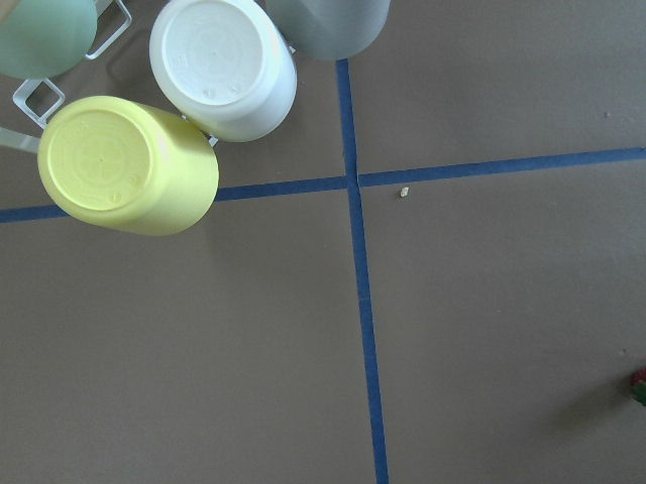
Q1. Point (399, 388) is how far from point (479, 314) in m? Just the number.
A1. 0.087

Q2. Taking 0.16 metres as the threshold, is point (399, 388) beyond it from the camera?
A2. yes

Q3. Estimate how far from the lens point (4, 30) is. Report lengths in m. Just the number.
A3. 0.233

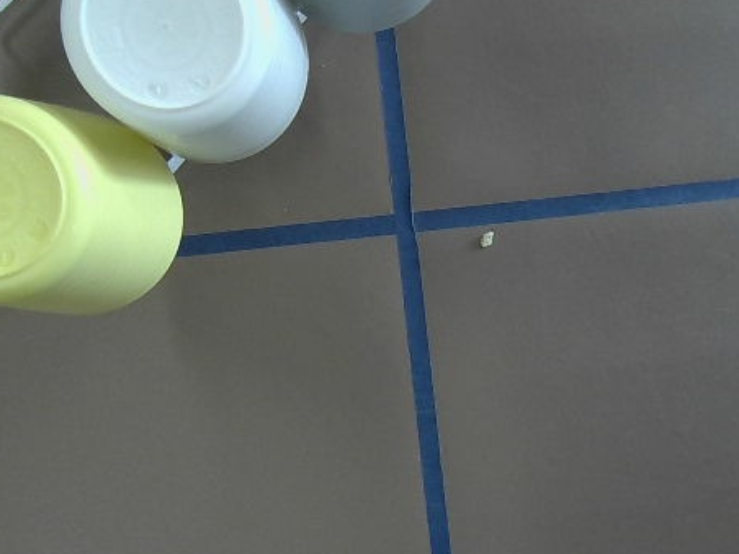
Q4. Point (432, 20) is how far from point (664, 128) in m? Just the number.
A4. 0.125

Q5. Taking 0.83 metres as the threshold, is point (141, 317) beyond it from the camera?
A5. no

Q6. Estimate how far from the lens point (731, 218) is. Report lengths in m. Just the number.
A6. 0.372

